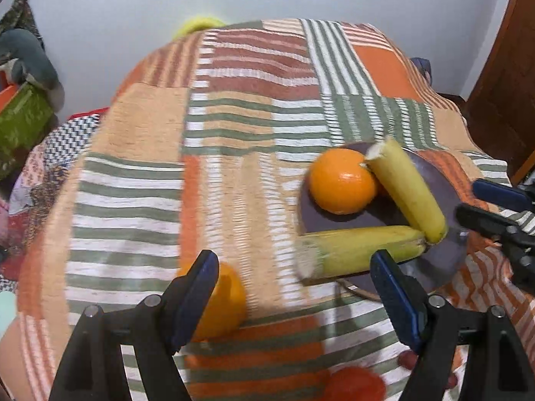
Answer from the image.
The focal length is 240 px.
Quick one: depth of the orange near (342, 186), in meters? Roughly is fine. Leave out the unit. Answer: 0.20
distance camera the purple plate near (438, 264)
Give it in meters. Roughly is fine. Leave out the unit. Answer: 0.19
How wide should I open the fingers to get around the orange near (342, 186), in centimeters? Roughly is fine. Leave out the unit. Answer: 6
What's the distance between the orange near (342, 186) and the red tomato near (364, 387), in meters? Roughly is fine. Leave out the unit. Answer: 0.16
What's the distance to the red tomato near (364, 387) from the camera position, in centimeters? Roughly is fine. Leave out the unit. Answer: 11
